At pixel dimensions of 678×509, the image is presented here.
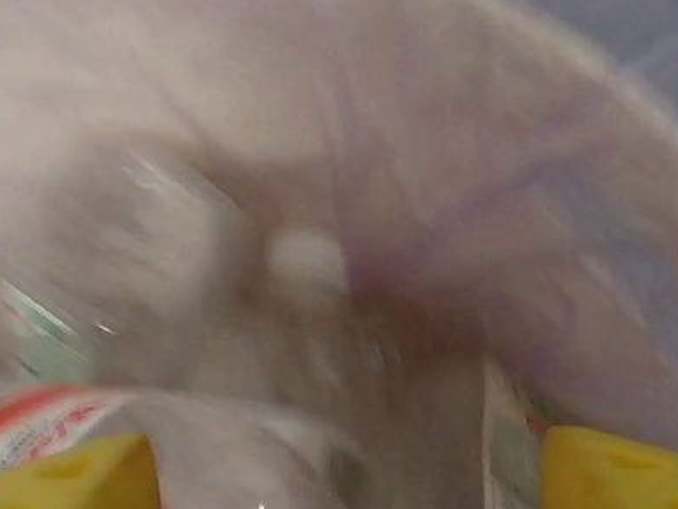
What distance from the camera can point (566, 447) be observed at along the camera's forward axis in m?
0.09

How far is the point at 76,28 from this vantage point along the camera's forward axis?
0.18 m

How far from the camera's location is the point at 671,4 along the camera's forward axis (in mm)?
403

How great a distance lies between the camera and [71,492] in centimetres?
7.5

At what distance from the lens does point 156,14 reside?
182mm

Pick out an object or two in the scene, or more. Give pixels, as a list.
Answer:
- blurred clear bottle [254,480]
- bin [583,194]

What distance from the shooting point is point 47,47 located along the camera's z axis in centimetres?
18.4

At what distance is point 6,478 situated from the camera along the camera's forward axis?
0.08m

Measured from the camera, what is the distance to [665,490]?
2.88 inches
